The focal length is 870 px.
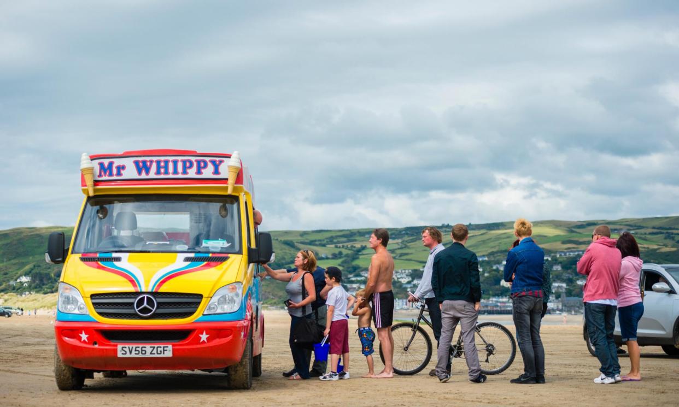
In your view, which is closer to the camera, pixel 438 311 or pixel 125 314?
pixel 125 314

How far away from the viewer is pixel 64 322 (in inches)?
430

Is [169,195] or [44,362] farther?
[44,362]

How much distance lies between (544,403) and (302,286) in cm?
472

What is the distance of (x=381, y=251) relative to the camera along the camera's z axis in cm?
1338

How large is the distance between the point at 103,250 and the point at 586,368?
9.04 m

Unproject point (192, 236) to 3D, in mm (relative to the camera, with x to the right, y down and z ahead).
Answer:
(-2005, 454, 11812)

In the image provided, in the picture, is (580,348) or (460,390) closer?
(460,390)

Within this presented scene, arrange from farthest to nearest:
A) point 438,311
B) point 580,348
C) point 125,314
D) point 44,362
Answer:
point 580,348, point 44,362, point 438,311, point 125,314

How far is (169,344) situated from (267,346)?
50.1 ft

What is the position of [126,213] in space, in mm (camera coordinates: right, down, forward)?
(-2931, 143, 11945)

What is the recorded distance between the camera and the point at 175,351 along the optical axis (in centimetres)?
1079

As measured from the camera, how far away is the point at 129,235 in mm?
11789

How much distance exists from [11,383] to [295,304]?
4405 mm

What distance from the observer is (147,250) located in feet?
37.9

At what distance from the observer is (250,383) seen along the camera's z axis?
11875 millimetres

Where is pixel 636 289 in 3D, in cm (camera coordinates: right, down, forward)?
(431, 125, 1258)

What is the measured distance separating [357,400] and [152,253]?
332cm

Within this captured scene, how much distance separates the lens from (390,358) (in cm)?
1367

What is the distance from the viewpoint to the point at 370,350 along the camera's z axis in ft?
44.9

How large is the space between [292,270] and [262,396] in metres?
4.08

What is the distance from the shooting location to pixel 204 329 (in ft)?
35.7

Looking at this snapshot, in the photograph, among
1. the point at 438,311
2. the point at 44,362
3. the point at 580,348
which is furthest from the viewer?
the point at 580,348
